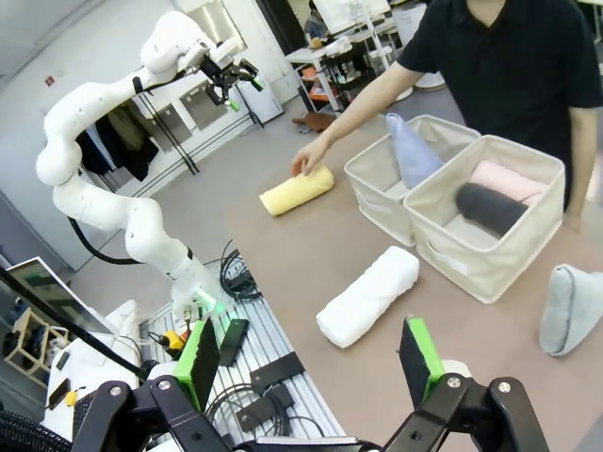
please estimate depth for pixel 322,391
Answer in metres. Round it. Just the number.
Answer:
0.6
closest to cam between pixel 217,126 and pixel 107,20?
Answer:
pixel 107,20
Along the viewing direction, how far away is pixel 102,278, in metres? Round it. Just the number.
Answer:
3.2
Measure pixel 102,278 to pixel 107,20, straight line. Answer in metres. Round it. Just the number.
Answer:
2.9
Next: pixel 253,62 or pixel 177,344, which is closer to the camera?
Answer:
pixel 177,344
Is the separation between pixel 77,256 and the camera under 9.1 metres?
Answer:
Yes.
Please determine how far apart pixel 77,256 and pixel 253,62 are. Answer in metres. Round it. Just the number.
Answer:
3.4
